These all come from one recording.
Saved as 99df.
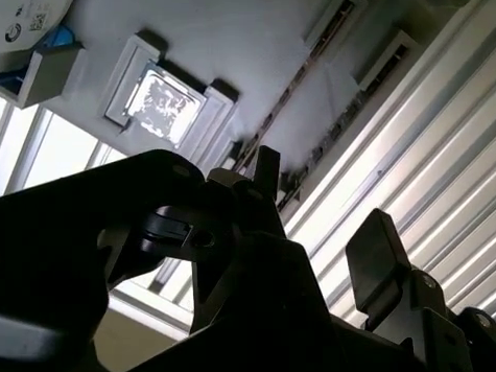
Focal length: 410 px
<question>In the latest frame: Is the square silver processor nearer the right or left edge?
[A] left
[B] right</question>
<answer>[A]</answer>
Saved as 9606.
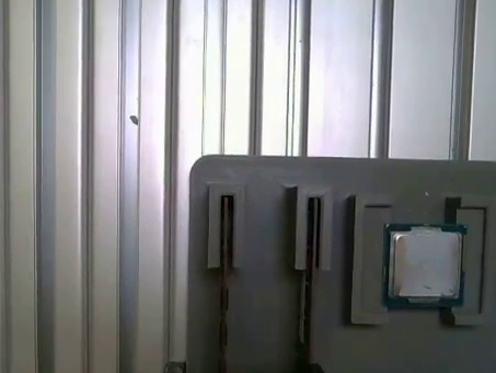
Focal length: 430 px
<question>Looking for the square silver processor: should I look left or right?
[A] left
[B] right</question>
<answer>[B]</answer>
